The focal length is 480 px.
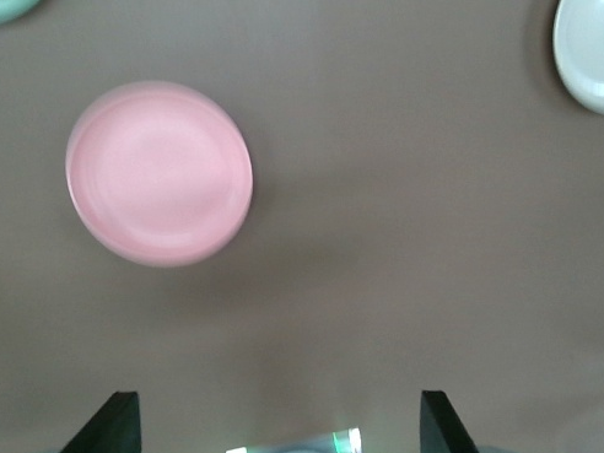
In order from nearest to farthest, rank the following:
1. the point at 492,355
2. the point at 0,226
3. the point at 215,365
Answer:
the point at 0,226
the point at 215,365
the point at 492,355

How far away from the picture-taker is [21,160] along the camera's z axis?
1.734 ft

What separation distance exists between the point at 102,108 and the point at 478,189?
1.507 ft

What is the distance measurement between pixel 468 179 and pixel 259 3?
0.329 meters

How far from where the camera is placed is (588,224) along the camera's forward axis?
64.6cm

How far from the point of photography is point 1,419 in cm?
62.1

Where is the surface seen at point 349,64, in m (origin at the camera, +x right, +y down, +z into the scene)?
(0.054, -0.186, 0.541)

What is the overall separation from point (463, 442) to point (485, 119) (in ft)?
1.757

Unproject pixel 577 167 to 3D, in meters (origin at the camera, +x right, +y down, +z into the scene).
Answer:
(0.365, -0.078, 0.618)

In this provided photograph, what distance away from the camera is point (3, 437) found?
0.629m

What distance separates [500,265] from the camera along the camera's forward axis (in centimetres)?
64.8

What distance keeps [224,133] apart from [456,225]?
0.319 metres

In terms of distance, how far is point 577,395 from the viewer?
2.419ft

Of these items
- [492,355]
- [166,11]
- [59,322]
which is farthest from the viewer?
[492,355]

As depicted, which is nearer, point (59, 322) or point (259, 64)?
point (259, 64)

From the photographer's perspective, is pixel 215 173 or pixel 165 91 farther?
pixel 215 173

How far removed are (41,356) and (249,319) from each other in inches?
10.39

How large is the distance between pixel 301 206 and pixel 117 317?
0.269m

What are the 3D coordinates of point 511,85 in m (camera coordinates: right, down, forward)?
(0.257, -0.173, 0.573)

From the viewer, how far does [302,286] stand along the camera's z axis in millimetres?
619

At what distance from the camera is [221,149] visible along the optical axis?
544 millimetres

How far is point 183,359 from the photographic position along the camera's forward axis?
0.629m
